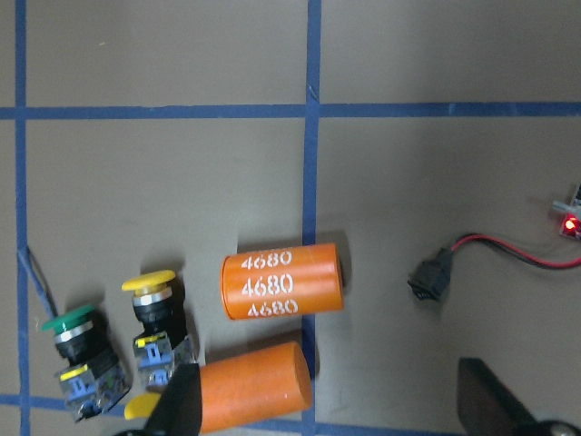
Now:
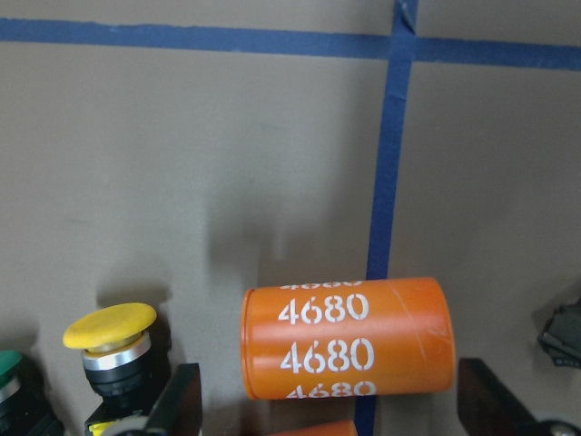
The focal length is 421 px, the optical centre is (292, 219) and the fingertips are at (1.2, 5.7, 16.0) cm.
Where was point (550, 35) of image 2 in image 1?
[397, 98]
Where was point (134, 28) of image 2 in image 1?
[163, 108]
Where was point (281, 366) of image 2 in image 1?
[242, 292]
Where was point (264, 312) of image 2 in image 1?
[234, 266]
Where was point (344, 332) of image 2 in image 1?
[277, 271]
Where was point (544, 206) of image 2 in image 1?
[406, 199]
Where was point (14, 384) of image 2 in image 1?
[90, 323]
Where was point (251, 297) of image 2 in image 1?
[227, 259]
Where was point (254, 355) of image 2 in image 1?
[227, 289]
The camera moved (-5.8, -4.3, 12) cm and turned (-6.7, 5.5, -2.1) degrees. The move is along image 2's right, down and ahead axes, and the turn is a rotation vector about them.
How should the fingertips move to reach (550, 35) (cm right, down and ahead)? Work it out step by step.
Same point in image 1: (397, 98)
Lens distortion: small
With the camera's turn undone = (397, 98) rotated by (6.7, -5.5, 2.1) degrees = (364, 49)
Shift in x = 364 − 550 = -186 px
Pixels from centre = 364 − 292 = 72 px
Depth = (focal length × move right − pixels from centre × move ahead) ÷ shift = (421 × (-5.8) − 72 × 12) ÷ (-186) = (-2441.8 − 864) ÷ (-186) = -3305.8 ÷ (-186) = 17.8 cm
Right of the camera = (x − centre x) × depth ÷ focal length = (550 − 292) × 17.8 ÷ 421 = 10.9 cm
Down from the camera = (y − centre y) × depth ÷ focal length = (35 − 219) × 17.8 ÷ 421 = -7.8 cm
From the fingertips = (right, down, depth) − fingertips = (10.9, -7.8, 17.8) − (1.2, 5.7, 16.0) = (9.7, -13.5, 1.8) cm
Between the fingers? no
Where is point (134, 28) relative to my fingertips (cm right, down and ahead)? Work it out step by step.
Same point in image 1: (163, 108)
Lens distortion: small, but the parallax is too slight for a reliable depth
Estimated depth ≈ 18.6 cm
Right of the camera = (x − centre x) × depth ÷ focal length = (134 − 292) × 18.6 ÷ 421 = -7.0 cm
Down from the camera = (y − centre y) × depth ÷ focal length = (28 − 219) × 18.6 ÷ 421 = -8.4 cm
From the fingertips = (right, down, depth) − fingertips = (-7.0, -8.4, 18.6) − (1.2, 5.7, 16.0) = (-8.2, -14.1, 2.6) cm
Between the fingers? no
